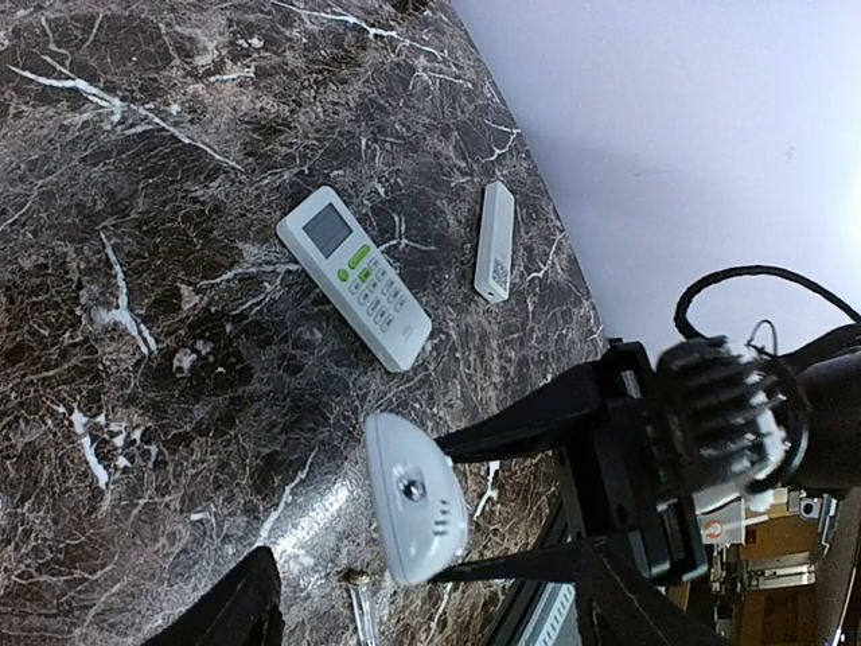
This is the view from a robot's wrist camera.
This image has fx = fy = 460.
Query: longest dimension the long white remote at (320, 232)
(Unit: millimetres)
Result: 137 mm
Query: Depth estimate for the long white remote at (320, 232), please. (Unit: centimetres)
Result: 29.8 cm
